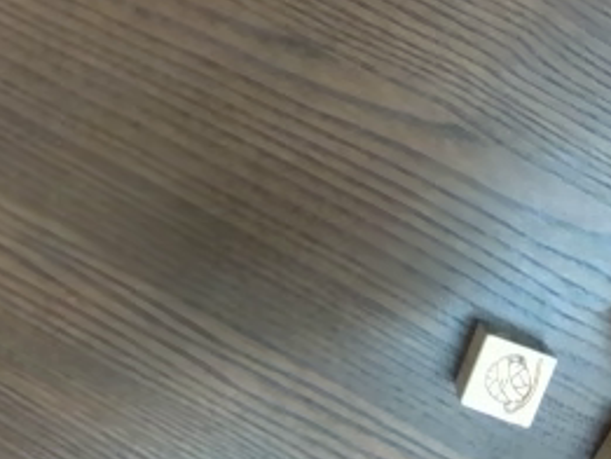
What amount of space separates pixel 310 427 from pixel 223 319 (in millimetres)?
60

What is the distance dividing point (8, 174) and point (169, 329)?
96 millimetres

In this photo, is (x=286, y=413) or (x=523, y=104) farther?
(x=286, y=413)

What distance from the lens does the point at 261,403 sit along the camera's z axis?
331 millimetres

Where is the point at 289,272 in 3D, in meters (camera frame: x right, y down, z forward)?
(-0.006, 0.019, 0.325)

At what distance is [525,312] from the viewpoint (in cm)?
31.4

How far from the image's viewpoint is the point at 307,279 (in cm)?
32.4

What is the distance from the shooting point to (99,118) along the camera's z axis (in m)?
0.331

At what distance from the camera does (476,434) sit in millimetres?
320

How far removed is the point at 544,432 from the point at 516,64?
155 mm

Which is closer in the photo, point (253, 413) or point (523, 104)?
point (523, 104)

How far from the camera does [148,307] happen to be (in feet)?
1.097

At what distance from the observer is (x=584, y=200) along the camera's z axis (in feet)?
1.009

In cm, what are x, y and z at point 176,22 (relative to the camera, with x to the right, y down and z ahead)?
(-5.2, -8.5, 32.4)

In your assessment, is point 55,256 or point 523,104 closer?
point 523,104

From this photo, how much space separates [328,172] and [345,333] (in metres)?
0.069

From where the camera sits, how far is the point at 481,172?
312 millimetres

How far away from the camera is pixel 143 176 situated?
33.1 cm

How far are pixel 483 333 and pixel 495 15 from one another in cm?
12.8

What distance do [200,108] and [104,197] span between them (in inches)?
2.22

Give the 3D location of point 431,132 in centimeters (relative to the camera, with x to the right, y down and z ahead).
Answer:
(5.3, -4.0, 31.4)
